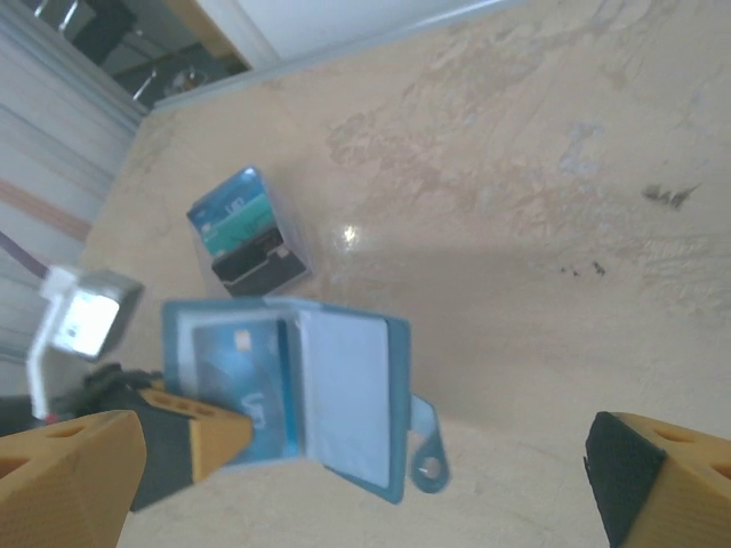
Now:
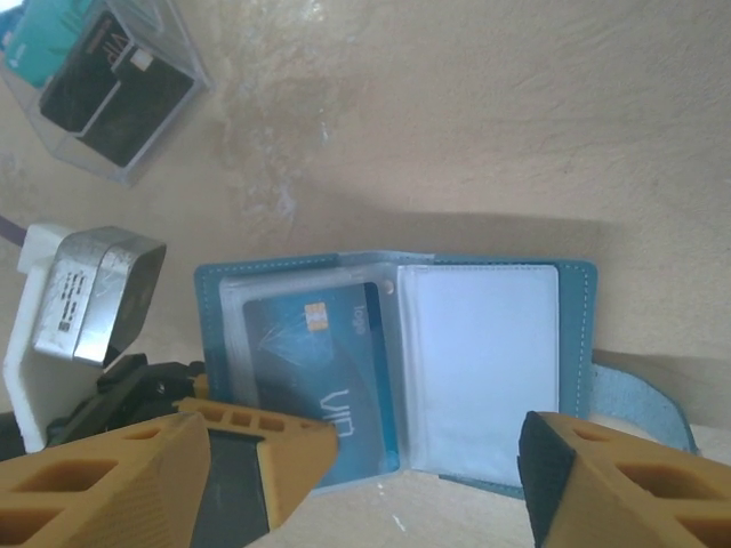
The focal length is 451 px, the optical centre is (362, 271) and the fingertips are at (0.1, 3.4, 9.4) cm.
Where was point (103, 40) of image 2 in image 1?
[267, 240]
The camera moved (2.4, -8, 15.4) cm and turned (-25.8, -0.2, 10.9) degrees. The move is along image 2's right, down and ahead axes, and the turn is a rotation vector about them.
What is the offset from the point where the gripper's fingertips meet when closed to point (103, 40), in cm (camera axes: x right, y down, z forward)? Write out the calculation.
Match in image 1: (267, 240)
Lens distortion: small
Without the rotation = (267, 240) rotated by (25.8, 0.2, -10.9) degrees = (230, 38)
Disparity in x = 230 − 103 = 127 px
Pixels from centre = 230 − 362 = -132 px
Depth = (focal length × move right − pixels from centre × move ahead) / disparity = (451 × 2.4 − (-132) × 15.4) / 127 = (1082.4 − (-2032.8)) / 127 = 3115.2 / 127 = 24.5 cm
Right of the camera ≈ -14.3 cm
Down from the camera ≈ -12.7 cm
From the fingertips = (right, down, depth) − fingertips = (-14.3, -12.7, 24.5) − (0.1, 3.4, 9.4) = (-14.4, -16.1, 15.1) cm
Between the fingers? no
